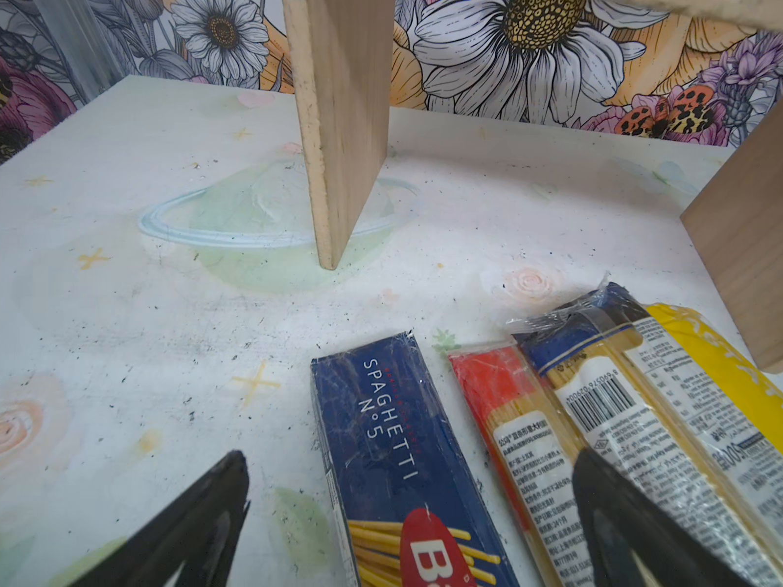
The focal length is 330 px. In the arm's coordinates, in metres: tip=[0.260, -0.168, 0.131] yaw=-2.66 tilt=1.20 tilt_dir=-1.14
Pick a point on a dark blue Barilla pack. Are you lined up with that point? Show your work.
Dark blue Barilla pack: pixel (419, 534)
Where the gripper would land, going straight down: (388, 523)
Offset right in the picture ≈ 0.015 m
Offset up in the picture ≈ -0.003 m
Picture right, in the arm's axes = (cos(yaw), sin(yaw)) = (cos(-2.66), sin(-2.66)) = (-0.886, -0.463)
Picture up, in the arm's axes = (-sin(yaw), cos(yaw)) = (0.463, -0.886)
Move = offset right × picture right + offset up × picture up = 0.015 × (-0.886, -0.463) + (-0.003) × (0.463, -0.886) = (-0.015, -0.004) m
Target = tip + move = (0.260, -0.168) + (-0.015, -0.004) = (0.245, -0.172) m
Length of the move = √((-0.015)² + (-0.004)²) = 0.016 m
Lined up (within 0.02 m)? 0.016 < 0.02, so yes
